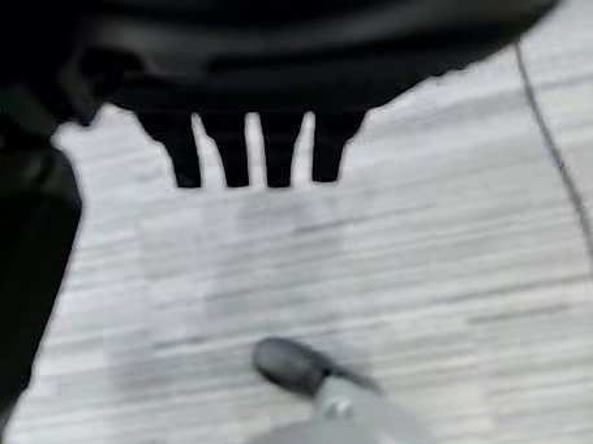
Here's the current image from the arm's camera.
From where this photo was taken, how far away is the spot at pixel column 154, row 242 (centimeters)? About 66.5 cm.
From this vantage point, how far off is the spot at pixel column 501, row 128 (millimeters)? About 611 mm.
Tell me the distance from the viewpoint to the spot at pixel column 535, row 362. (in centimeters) About 58.8 cm.
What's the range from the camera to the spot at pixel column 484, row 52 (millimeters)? About 64 mm.
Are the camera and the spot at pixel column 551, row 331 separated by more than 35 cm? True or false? True.
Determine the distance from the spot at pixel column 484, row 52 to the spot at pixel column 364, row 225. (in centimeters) About 55.8 cm.
